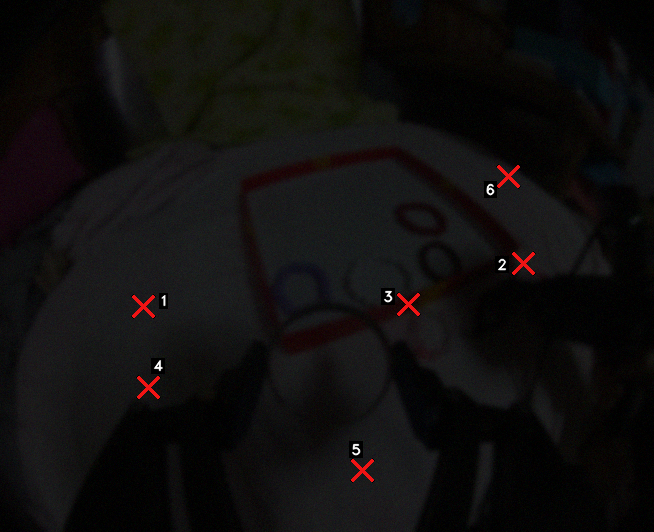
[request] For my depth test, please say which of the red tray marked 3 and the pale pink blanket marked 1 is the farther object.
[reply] The pale pink blanket is further away.
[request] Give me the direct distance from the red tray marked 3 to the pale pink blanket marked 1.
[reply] It's about 28.1 centimetres.
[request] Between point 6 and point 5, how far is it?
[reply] Straight line: 56.0 centimetres.
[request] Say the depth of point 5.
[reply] Around 13.5 centimetres.
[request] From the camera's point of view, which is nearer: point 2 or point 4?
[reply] Going with point 4.
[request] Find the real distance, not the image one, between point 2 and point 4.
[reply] That's roughly 42.7 centimetres.
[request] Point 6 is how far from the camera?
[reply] Roughly 39.0 centimetres from the viewpoint.
